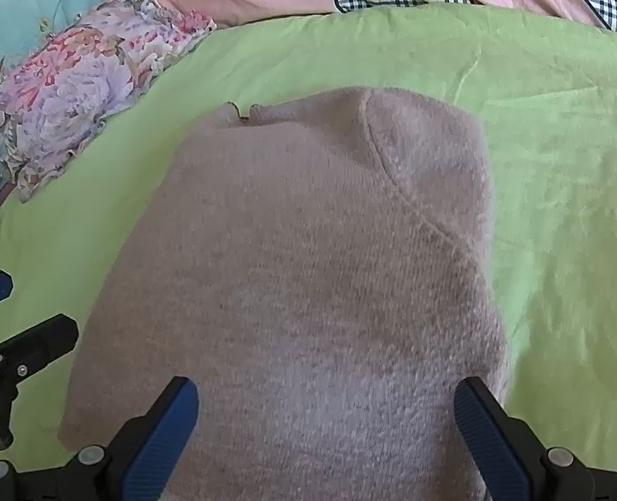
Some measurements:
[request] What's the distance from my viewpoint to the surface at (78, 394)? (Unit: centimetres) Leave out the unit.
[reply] 17.2
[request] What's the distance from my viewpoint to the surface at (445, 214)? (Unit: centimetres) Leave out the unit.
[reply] 17.6
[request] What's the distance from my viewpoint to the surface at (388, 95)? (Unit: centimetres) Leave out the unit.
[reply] 25.2
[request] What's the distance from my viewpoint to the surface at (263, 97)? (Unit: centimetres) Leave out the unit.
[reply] 37.8
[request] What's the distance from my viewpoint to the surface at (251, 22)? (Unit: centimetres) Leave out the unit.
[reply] 53.7
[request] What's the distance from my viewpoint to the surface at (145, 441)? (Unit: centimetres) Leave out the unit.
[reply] 7.5
